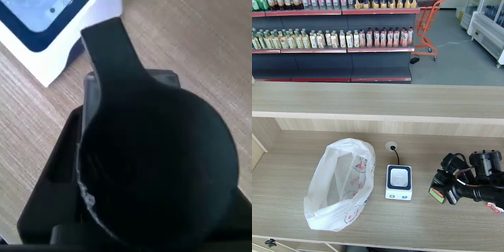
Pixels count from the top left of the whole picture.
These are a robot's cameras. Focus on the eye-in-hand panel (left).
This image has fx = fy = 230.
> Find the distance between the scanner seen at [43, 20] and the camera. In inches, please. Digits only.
6.4
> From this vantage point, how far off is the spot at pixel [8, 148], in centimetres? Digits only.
20.4
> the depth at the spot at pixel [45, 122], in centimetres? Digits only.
20.8
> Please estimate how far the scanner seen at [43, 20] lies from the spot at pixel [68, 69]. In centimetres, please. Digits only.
5.7
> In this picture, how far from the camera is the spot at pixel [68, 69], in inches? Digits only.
8.4
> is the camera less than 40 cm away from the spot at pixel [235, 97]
yep
